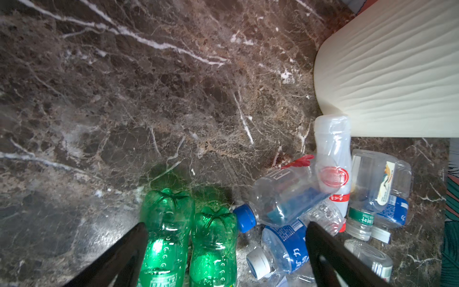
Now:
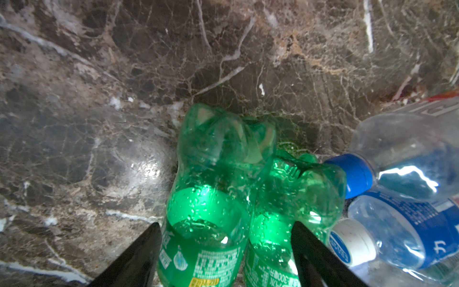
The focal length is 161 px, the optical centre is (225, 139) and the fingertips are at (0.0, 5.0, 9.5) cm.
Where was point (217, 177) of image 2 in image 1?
[161, 231]
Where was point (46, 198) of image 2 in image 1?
[35, 271]
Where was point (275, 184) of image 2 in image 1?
[198, 230]
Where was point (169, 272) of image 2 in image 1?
out of view
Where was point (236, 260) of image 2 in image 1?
[175, 282]
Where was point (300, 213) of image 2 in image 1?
[210, 245]
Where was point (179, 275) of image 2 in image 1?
out of view
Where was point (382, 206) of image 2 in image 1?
[271, 234]
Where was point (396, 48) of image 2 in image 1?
[266, 140]
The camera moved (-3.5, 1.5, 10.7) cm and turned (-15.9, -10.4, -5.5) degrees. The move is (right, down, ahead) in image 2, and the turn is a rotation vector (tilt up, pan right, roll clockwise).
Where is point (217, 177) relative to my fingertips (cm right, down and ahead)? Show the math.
In image 1: (161, 231)
Lens distortion: small
Corrected for the turn = (161, 231) rotated by (15.9, 10.4, 5.5) degrees = (192, 171)
Parallax in x = 192 − 217 = -25 px
Pixels from centre = 192 − 225 = -33 px
Depth = (focal length × move right − pixels from centre × move ahead) ÷ parallax = (161 × (-3.5) − (-33) × 10.7) ÷ (-25) = (-563.5 − (-353.1)) ÷ (-25) = -210.4 ÷ (-25) = 8.4 cm
Right of the camera = (x − centre x) × depth ÷ focal length = (217 − 225) × 8.4 ÷ 161 = -0.4 cm
Down from the camera = (y − centre y) × depth ÷ focal length = (177 − 139) × 8.4 ÷ 161 = 2.0 cm
From the fingertips = (right, down, depth) − fingertips = (-0.4, 2.0, 8.4) − (0.0, 5.0, 9.5) = (-0.4, -3.0, -1.1) cm
Between the fingers? no
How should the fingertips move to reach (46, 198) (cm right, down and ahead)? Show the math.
In image 1: (35, 271)
Lens distortion: small
Corrected for the turn = (35, 271) rotated by (15.9, 10.4, 5.5) degrees = (105, 184)
Parallax in x = 105 − 46 = 59 px
Pixels from centre = 105 − 225 = -120 px
Depth = (focal length × move right − pixels from centre × move ahead) ÷ parallax = (161 × (-3.5) − (-120) × 10.7) ÷ 59 = (-563.5 − (-1284)) ÷ 59 = 720.5 ÷ 59 = 12.2 cm
Right of the camera ≈ -13.6 cm
Down from the camera ≈ 4.2 cm
From the fingertips = (right, down, depth) − fingertips = (-13.6, 4.2, 12.2) − (0.0, 5.0, 9.5) = (-13.6, -0.8, 2.7) cm
Between the fingers? no
